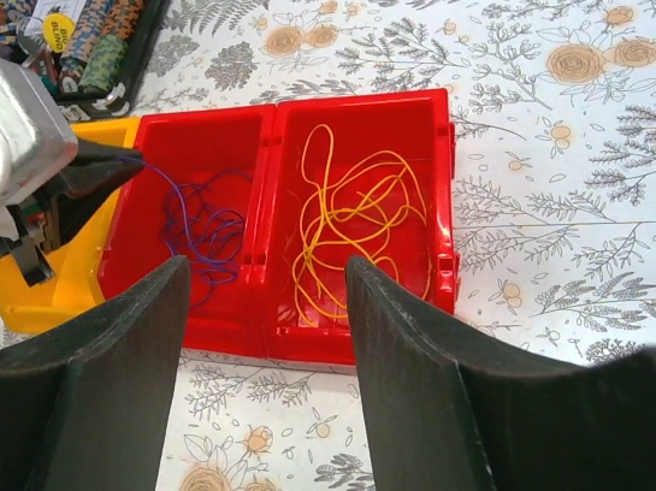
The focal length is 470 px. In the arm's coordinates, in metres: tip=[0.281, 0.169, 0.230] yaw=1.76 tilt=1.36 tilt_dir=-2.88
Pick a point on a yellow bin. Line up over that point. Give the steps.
Yellow bin: pixel (36, 309)
Going straight down, the gripper lands at: (374, 368)
Offset right in the image ≈ -0.264 m
Offset up in the image ≈ 0.053 m
Image right, in the arm's axes = (cos(yaw), sin(yaw)) = (cos(1.76), sin(1.76)) = (-0.188, 0.982)
Image up, in the arm's axes = (-sin(yaw), cos(yaw)) = (-0.982, -0.188)
Move = offset right · image right + offset up · image up = -0.264 · (-0.188, 0.982) + 0.053 · (-0.982, -0.188) = (-0.002, -0.269) m
New position = tip + move = (0.281, 0.169) + (-0.002, -0.269) = (0.279, -0.100) m
Distance to move = √((-0.002)² + (-0.269)²) = 0.269 m
Already lined up (within 0.02 m)? 0.269 ≥ 0.02, so no
